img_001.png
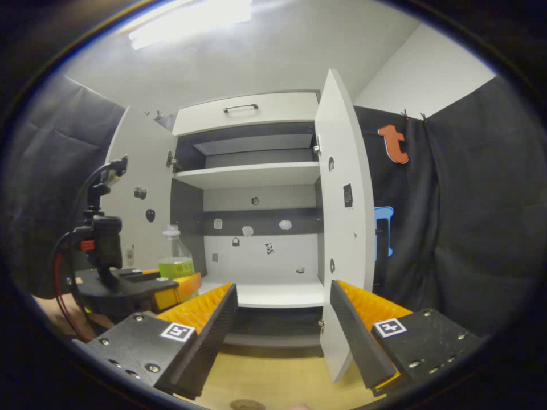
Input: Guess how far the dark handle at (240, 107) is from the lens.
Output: 523 millimetres
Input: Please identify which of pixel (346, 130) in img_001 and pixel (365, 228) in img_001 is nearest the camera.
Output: Pixel (365, 228) in img_001
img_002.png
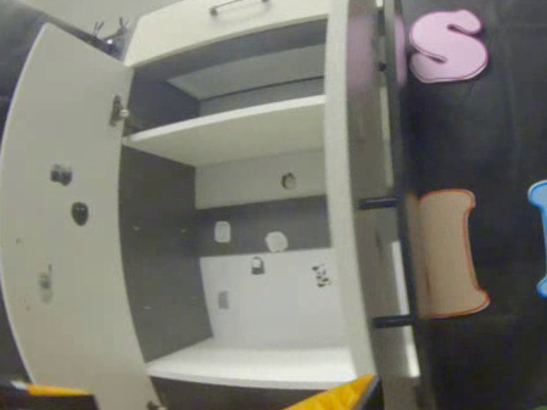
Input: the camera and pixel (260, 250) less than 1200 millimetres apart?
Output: Yes
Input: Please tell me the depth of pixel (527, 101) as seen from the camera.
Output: 689 millimetres
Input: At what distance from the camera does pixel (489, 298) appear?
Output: 698 millimetres
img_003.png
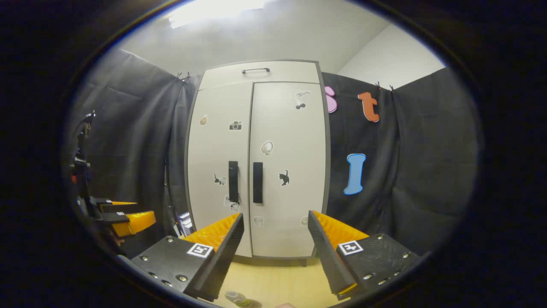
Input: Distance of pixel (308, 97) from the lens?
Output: 412 millimetres
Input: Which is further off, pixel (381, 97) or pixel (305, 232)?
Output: Pixel (381, 97)
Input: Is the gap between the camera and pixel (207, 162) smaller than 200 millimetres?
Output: No
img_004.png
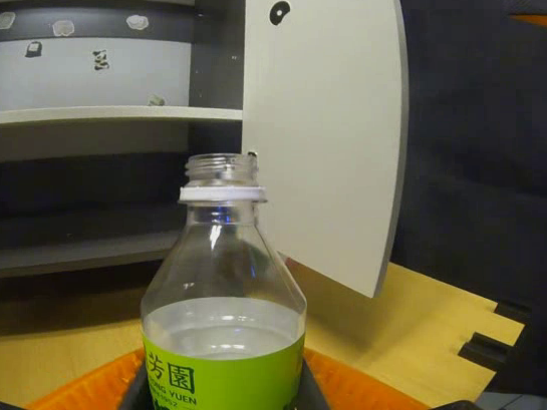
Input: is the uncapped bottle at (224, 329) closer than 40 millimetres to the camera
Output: No
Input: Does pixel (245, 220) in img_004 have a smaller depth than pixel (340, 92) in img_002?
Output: Yes
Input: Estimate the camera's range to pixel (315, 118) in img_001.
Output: 477 millimetres
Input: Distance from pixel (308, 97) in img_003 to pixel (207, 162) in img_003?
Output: 419 millimetres
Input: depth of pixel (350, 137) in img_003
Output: 751 millimetres
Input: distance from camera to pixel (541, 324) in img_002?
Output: 645 millimetres
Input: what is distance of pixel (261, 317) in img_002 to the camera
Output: 784 millimetres
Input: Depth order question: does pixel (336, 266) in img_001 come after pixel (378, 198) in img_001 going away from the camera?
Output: No
